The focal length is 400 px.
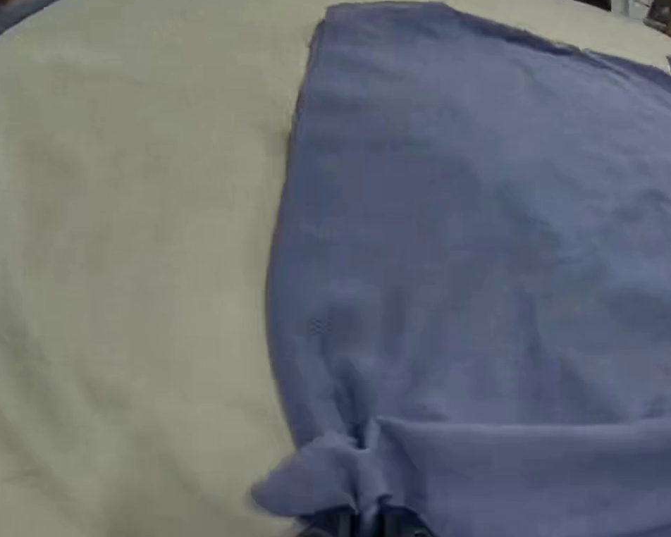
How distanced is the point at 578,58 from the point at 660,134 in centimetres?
11.0

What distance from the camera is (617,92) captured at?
0.257 metres

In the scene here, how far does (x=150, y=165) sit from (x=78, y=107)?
4.51 inches

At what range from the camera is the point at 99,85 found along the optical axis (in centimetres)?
26.9

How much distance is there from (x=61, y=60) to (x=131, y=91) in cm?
19.4

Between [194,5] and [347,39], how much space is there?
0.270 meters

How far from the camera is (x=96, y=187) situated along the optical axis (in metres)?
0.203

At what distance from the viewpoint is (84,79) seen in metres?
0.282

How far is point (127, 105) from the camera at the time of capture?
24.0 centimetres

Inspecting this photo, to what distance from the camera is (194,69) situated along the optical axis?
26.8 centimetres

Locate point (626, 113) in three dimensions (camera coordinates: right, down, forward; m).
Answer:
(0.217, -0.130, 0.243)

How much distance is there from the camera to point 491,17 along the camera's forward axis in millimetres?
420

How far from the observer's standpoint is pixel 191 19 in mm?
370

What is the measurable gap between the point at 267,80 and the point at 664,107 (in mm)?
323

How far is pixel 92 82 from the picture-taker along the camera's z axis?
275mm

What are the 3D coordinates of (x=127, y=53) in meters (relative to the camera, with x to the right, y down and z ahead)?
(-0.190, -0.205, 0.312)

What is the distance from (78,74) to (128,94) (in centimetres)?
10.8

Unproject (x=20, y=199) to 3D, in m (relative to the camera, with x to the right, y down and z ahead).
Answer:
(-0.184, -0.048, 0.190)
